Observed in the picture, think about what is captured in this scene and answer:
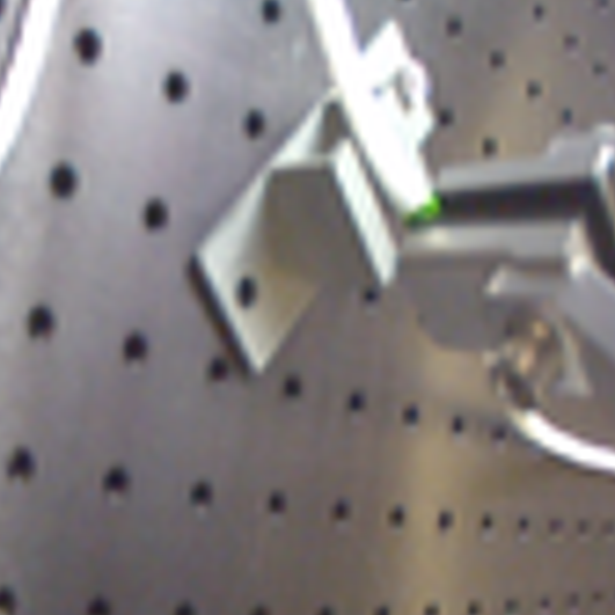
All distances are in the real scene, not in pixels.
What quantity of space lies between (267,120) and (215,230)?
0.091 feet

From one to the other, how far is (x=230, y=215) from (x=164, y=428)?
44mm

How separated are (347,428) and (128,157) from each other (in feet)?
0.299

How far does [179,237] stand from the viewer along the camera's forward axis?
7.43 inches

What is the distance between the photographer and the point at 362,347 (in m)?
0.230

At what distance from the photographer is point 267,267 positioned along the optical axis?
0.202m

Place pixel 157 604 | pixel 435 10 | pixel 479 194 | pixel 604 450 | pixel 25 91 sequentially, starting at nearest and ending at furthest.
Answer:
pixel 479 194 < pixel 25 91 < pixel 157 604 < pixel 435 10 < pixel 604 450

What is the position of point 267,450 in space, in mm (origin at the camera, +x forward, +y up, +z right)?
(210, -29, -11)

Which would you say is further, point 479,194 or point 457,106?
point 457,106

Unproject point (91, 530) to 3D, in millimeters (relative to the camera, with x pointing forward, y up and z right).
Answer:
(177, -41, -51)

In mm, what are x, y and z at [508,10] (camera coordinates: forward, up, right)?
(273, 82, 76)

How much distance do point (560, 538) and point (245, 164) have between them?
7.67 inches

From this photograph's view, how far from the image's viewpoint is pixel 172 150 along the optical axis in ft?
0.610

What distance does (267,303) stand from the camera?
0.664ft

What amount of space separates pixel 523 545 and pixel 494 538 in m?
0.021

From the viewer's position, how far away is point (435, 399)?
253 millimetres

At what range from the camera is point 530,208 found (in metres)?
0.129

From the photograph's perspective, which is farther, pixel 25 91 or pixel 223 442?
pixel 223 442

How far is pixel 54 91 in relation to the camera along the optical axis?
0.165 m

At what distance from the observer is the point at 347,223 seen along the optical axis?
0.189 meters

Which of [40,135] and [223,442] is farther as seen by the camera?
[223,442]

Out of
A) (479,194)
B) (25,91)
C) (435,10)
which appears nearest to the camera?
(479,194)

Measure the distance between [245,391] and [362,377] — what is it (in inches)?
1.68
